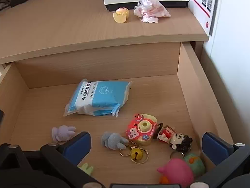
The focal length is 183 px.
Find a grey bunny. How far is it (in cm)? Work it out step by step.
Pixel: (114, 141)
Opposite edges: (101, 137), (125, 145)
Apparent size = √((125 − 101)² + (145 − 137)²) = 25 px
Physical size ≈ 4.7 cm
Depth = focal length × physical size / apparent size = 183 × 4.7 / 25 = 34.4 cm
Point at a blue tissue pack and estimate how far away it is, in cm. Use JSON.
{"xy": [99, 99], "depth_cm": 36.5}
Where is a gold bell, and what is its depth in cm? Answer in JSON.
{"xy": [136, 154], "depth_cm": 31.6}
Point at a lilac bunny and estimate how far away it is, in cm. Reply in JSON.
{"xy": [62, 132], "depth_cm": 33.9}
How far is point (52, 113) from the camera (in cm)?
40.7
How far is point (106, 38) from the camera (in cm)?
38.9
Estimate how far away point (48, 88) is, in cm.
46.8
